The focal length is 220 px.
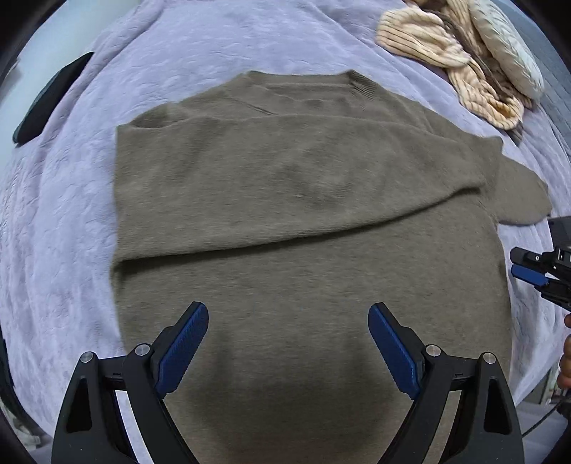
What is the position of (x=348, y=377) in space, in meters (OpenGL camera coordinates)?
(0.050, -0.111, -0.154)

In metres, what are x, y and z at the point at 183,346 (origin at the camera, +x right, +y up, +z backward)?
(-0.045, -0.045, -0.081)

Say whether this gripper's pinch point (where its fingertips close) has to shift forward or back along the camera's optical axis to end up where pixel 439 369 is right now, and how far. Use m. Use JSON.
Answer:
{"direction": "back", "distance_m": 0.075}

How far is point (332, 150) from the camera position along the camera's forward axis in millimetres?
211

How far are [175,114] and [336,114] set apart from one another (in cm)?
19.5

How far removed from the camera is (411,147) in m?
0.222

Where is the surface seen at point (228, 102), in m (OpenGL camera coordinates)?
(-0.070, 0.167, -0.219)

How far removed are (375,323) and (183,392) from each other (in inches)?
6.46

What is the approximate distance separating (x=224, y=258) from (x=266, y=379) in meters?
0.106

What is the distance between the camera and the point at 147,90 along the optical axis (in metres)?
0.225

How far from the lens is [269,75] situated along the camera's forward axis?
230 mm

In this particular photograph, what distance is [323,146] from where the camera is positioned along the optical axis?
0.694 ft

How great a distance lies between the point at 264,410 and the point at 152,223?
0.192m

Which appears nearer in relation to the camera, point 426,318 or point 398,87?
point 426,318

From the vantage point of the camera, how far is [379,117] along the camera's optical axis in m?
0.230

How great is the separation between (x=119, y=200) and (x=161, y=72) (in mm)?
243

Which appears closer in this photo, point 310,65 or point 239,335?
point 239,335

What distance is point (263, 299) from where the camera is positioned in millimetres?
172

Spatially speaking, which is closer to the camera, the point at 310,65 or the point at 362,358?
the point at 362,358

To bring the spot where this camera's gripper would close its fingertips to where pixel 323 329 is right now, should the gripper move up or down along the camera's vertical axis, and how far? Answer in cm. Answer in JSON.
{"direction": "down", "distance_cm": 3.4}

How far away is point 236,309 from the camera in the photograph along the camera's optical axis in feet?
0.551

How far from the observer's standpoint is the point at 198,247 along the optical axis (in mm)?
178

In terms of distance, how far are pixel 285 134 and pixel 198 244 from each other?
0.464ft

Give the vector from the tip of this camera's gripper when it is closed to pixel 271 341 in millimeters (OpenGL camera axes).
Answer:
(-12, -43, -31)

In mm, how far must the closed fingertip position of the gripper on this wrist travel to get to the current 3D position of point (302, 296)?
46
